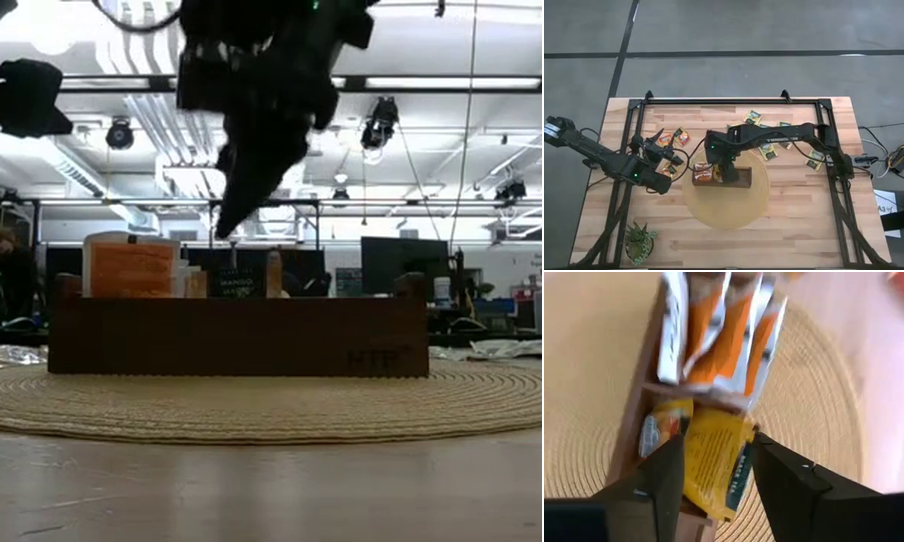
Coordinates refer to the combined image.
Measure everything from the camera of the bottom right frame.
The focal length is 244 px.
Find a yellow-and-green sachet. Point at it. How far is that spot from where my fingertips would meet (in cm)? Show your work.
Where the fingertips would meet: pixel (723, 447), depth ~ 10.9 cm
Yellow-and-green sachet: pixel (719, 463), depth ~ 15.0 cm
Forward = object depth - fingertip depth = 15.0 - 10.9 = 4.1 cm
Right of the fingertips ~ 0.2 cm
Down from the fingertips ~ 1.7 cm
Straight-line distance = sqrt(forward**2 + right**2 + down**2) = sqrt(4.1**2 + 0.2**2 + 1.7**2) = 4.4 cm
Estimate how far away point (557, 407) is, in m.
0.212
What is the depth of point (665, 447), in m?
0.090
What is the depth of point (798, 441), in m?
0.207
